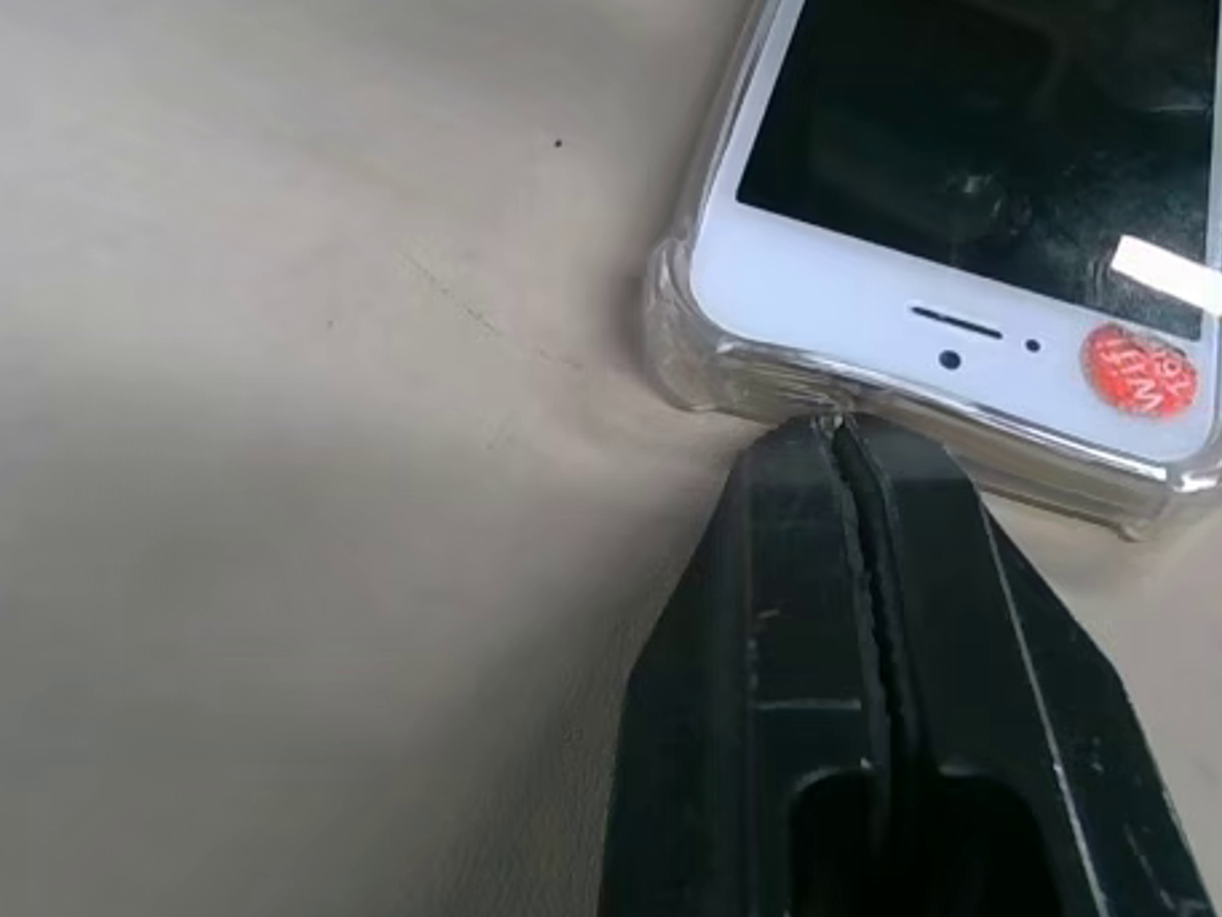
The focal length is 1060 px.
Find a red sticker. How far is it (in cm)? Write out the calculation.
Location: (1140, 372)
Endpoints: (1084, 354), (1194, 395)
Size in pixels = sqrt((1194 - 1084)^2 + (395 - 354)^2) = 117 px
Real size: about 1.1 cm
Depth = focal length * real size / size in pixels = 1060 * 1.1 / 117 = 10.0 cm
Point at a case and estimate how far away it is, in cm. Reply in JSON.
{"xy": [707, 367], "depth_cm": 10.0}
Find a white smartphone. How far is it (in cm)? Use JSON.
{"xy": [974, 199], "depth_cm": 11.1}
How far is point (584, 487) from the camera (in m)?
0.100
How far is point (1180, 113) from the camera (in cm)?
12.2
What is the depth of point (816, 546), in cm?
7.2
